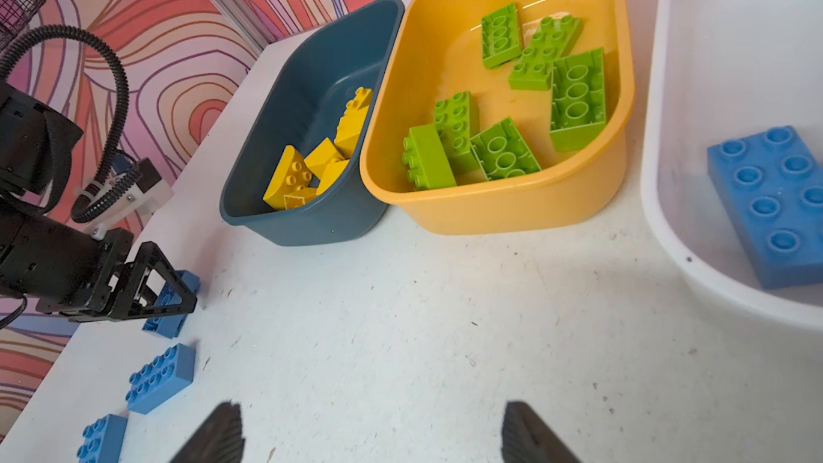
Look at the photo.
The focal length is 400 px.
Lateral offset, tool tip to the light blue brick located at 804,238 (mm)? 176 mm to the right
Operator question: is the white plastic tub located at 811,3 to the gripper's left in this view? no
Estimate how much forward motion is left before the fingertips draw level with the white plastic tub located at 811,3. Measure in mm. 183 mm
